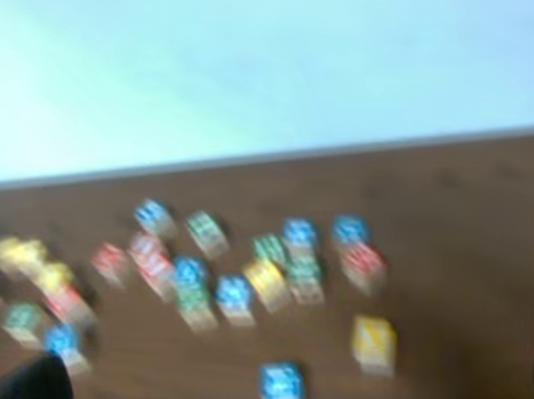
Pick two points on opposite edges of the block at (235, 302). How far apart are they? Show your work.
Real size ≈ 5.2 cm
Edge pixels: (235, 276), (235, 324)
Size in the image = 324 - 276 = 48 px
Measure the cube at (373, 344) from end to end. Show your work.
Real size ≈ 5.2 cm
Edge pixels: (371, 373), (376, 319)
Size in the image = √((376 - 371)² + (373 - 319)²) = 54 px
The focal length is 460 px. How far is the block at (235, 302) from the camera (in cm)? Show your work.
Depth = focal length × real size / size in the image = 460 × 5.2 / 48 = 49.8 cm
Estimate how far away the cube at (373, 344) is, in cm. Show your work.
Depth = focal length × real size / size in the image = 460 × 5.2 / 54 = 44.3 cm
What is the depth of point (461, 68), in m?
0.55
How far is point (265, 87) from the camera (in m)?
0.59
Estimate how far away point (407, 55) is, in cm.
54.5
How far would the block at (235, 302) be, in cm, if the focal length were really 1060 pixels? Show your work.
Depth = focal length × real size / size in the image = 1060 × 5.2 / 48 = 114.8 cm
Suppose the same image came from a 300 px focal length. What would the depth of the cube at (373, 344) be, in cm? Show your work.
Depth = focal length × real size / size in the image = 300 × 5.2 / 54 = 28.9 cm
